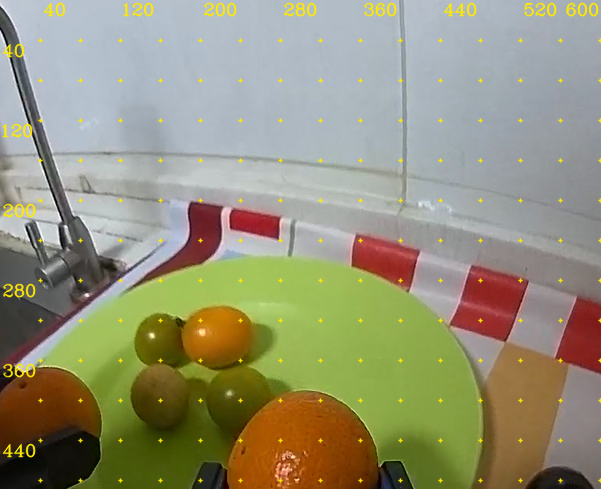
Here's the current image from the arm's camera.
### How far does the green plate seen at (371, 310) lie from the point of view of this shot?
around 0.240 m

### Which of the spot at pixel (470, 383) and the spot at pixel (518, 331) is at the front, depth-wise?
the spot at pixel (470, 383)

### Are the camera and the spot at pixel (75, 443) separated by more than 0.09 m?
yep

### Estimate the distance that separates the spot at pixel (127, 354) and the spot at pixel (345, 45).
around 0.208 m

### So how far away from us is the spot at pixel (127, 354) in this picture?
around 0.238 m

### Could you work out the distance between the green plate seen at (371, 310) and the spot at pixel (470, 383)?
around 0.069 m

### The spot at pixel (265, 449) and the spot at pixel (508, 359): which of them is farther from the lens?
the spot at pixel (508, 359)

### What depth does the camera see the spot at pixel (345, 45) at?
around 0.256 m

